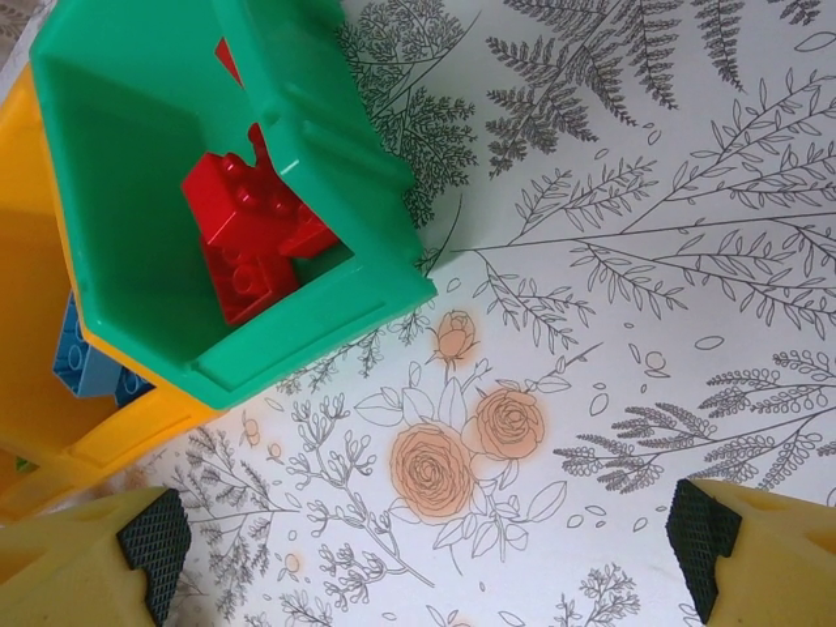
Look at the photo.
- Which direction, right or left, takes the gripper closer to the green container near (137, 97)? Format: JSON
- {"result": "left"}
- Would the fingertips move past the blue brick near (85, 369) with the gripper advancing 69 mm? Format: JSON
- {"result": false}
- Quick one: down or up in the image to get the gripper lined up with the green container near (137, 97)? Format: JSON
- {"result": "up"}
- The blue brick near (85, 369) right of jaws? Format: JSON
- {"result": false}
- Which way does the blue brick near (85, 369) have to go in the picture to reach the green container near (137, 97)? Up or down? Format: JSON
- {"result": "up"}
